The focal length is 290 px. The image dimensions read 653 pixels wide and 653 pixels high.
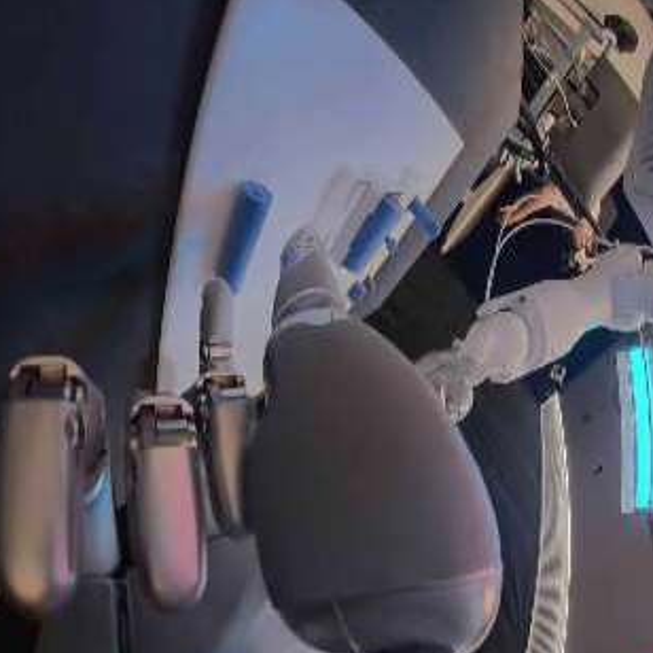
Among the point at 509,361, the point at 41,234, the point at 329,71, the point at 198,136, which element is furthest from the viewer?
the point at 509,361

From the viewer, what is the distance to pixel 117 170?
74mm

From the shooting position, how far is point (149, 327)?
13.5cm

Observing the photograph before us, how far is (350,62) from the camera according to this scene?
117 mm

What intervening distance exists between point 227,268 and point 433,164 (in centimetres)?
27.5

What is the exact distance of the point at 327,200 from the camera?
18.8 centimetres

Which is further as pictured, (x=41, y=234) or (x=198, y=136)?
(x=198, y=136)

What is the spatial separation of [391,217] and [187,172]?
15.7cm

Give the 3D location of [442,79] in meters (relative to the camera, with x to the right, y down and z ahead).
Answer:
(0.096, -0.154, 0.190)

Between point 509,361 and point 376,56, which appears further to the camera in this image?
point 509,361

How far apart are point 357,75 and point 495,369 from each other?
41.1 cm

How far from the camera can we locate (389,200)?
0.207 metres

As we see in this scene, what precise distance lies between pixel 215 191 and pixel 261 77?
0.042 m

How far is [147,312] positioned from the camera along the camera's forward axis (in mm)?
128

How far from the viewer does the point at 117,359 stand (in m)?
0.128

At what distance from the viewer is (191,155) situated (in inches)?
3.59

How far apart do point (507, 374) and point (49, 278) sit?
526mm

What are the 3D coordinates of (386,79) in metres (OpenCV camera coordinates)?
(0.039, -0.113, 0.144)

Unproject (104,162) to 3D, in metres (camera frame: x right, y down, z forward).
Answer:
(-0.068, -0.045, 0.068)

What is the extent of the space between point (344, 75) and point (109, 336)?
0.504ft

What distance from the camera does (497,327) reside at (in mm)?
417

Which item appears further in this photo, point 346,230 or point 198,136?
point 346,230

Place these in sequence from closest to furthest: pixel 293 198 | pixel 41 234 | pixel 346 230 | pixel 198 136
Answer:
1. pixel 41 234
2. pixel 198 136
3. pixel 293 198
4. pixel 346 230
